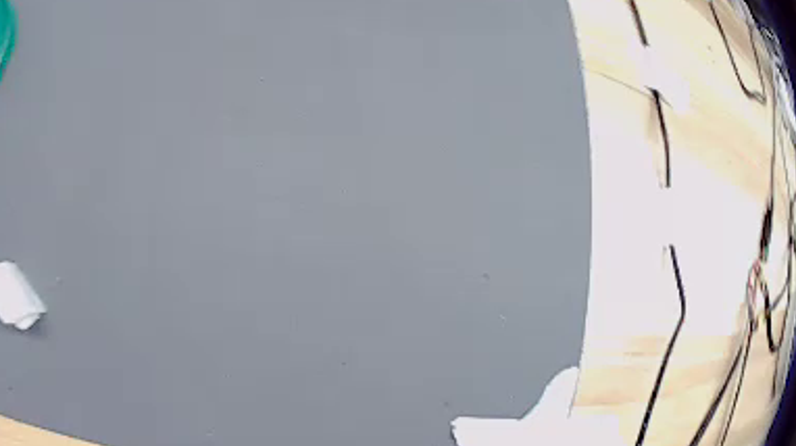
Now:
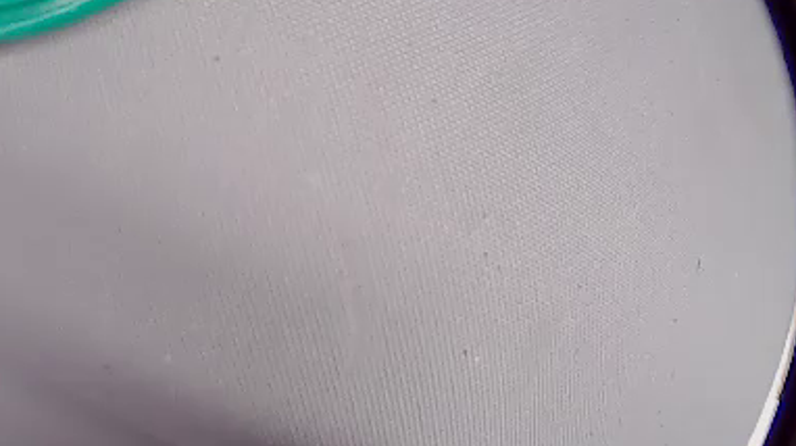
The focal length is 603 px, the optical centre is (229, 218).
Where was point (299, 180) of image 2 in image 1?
[31, 140]
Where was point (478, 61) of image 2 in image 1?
[82, 82]
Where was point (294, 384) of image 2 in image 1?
[42, 205]
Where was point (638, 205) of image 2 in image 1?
[173, 100]
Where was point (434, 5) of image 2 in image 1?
[66, 71]
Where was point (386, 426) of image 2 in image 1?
[78, 214]
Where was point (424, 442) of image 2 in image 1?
[96, 218]
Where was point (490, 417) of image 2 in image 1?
[122, 202]
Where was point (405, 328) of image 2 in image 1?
[73, 175]
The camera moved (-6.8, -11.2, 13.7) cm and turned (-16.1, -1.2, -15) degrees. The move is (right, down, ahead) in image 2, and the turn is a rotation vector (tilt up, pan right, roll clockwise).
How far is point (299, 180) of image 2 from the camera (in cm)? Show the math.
Same point in image 1: (31, 140)
Lens distortion: too large to triangulate
Depth by eye: about 8.0 cm
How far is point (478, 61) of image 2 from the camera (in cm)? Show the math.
Same point in image 1: (82, 82)
Lens distortion: too large to triangulate
Depth by eye: about 7.6 cm
